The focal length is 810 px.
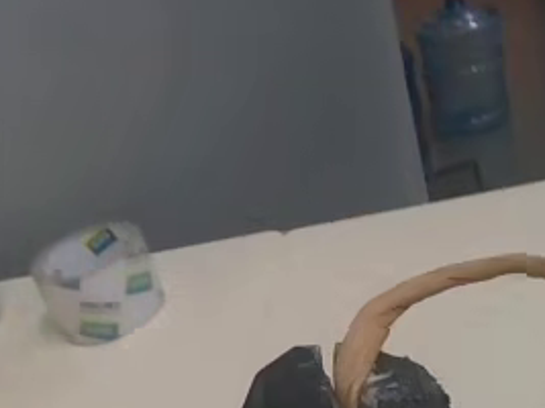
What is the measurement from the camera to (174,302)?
63.2 centimetres

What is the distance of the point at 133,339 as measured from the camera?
1.960 feet

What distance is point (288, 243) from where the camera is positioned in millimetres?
670

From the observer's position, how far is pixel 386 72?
2.760ft
